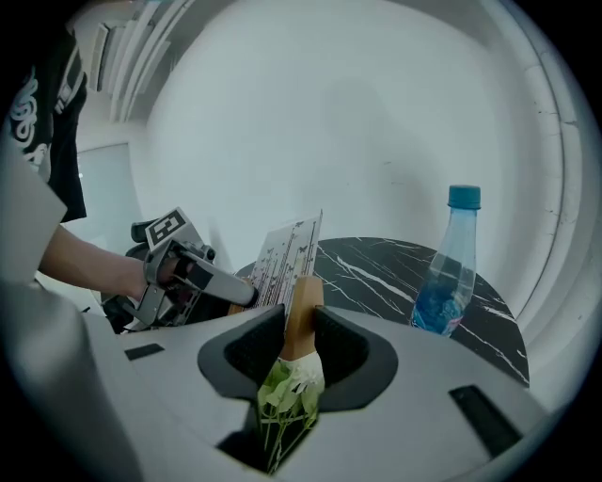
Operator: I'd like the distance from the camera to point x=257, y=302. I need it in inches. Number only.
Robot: 5.3
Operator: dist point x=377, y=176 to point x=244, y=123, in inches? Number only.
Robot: 27.8
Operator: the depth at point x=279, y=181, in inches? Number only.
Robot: 25.6
